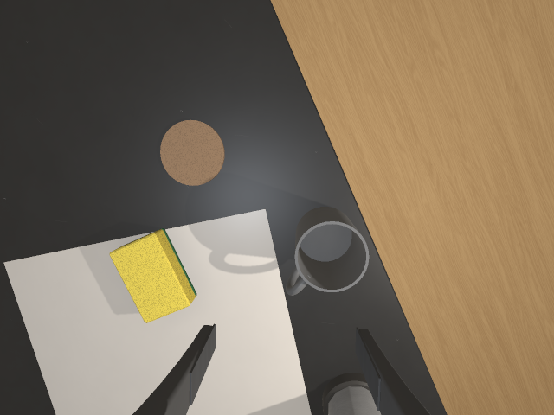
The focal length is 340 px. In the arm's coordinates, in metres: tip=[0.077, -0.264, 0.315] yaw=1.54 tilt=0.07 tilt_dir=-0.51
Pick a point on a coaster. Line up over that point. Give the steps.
Coaster: pixel (192, 152)
Going straight down, the gripper lands at: (294, 214)
Gap right in the image ≈ -0.137 m
Gap up in the image ≈ 0.083 m
Image right, in the arm's axes = (cos(yaw), sin(yaw)) = (cos(1.54), sin(1.54)) = (0.031, 1.000)
Image up, in the arm's axes = (-sin(yaw), cos(yaw)) = (-1.000, 0.031)
Move = gap right × image right + gap up × image up = -0.137 × (0.031, 1.000) + 0.083 × (-1.000, 0.031) = (-0.087, -0.134) m
Target = tip + move = (0.077, -0.264) + (-0.087, -0.134) = (-0.010, -0.398) m
Distance to move = √((-0.087)² + (-0.134)²) = 0.160 m
Already lined up (within 0.02 m)? 0.160 ≥ 0.02, so no
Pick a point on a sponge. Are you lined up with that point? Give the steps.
Sponge: pixel (154, 276)
Going straight down, the gripper lands at: (294, 214)
Gap right in the image ≈ -0.184 m
Gap up in the image ≈ -0.081 m
Image right, in the arm's axes = (cos(yaw), sin(yaw)) = (cos(1.54), sin(1.54)) = (0.031, 1.000)
Image up, in the arm's axes = (-sin(yaw), cos(yaw)) = (-1.000, 0.031)
Move = gap right × image right + gap up × image up = -0.184 × (0.031, 1.000) + (-0.081) × (-1.000, 0.031) = (0.075, -0.187) m
Target = tip + move = (0.077, -0.264) + (0.075, -0.187) = (0.152, -0.451) m
Distance to move = √(0.075² + (-0.187)²) = 0.201 m
Lined up (within 0.02 m)? 0.201 ≥ 0.02, so no
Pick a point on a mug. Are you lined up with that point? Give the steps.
Mug: pixel (327, 252)
Going straight down, the gripper lands at: (294, 214)
Gap right in the image ≈ 0.047 m
Gap up in the image ≈ -0.052 m
Image right, in the arm's axes = (cos(yaw), sin(yaw)) = (cos(1.54), sin(1.54)) = (0.031, 1.000)
Image up, in the arm's axes = (-sin(yaw), cos(yaw)) = (-1.000, 0.031)
Move = gap right × image right + gap up × image up = 0.047 × (0.031, 1.000) + (-0.052) × (-1.000, 0.031) = (0.053, 0.045) m
Target = tip + move = (0.077, -0.264) + (0.053, 0.045) = (0.130, -0.219) m
Distance to move = √(0.053² + 0.045²) = 0.070 m
Lined up (within 0.02 m)? 0.070 ≥ 0.02, so no
